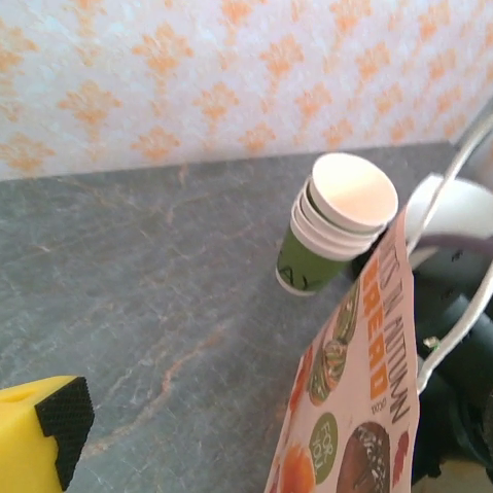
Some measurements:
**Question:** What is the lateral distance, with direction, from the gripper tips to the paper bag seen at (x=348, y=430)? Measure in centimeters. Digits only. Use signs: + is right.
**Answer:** +3.2

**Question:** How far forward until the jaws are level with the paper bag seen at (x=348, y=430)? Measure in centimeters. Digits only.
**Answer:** 8.2

